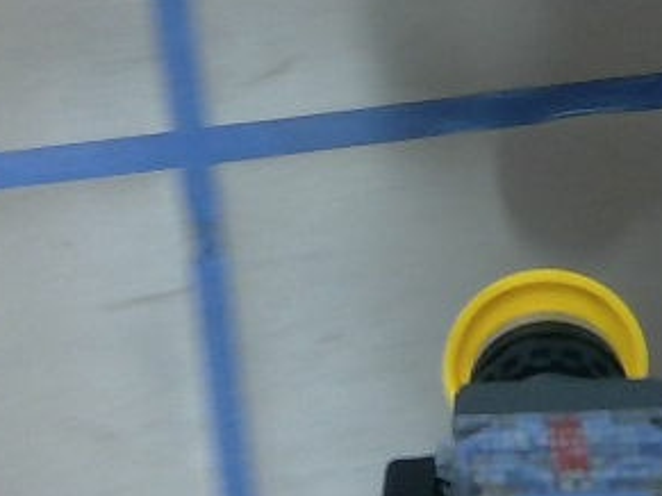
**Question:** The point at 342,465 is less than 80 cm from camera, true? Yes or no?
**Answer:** Yes

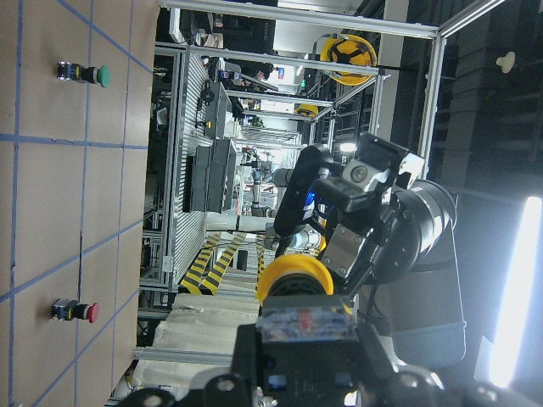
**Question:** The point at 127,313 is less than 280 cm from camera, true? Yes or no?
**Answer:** Yes

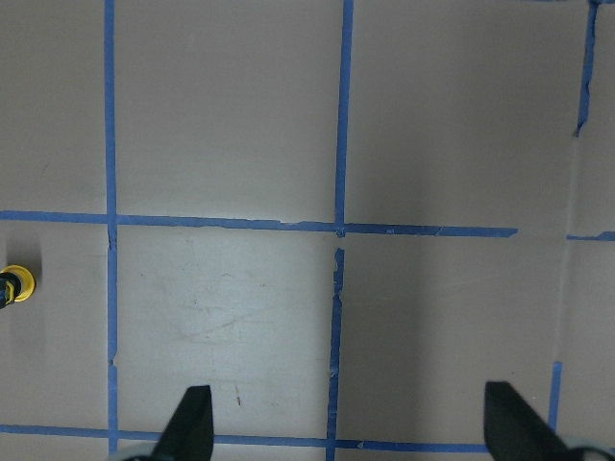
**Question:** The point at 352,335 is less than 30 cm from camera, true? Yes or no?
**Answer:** No

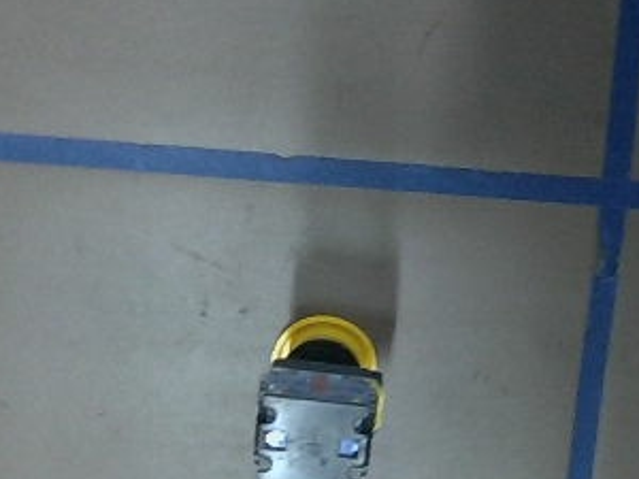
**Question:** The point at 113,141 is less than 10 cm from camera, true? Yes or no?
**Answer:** No

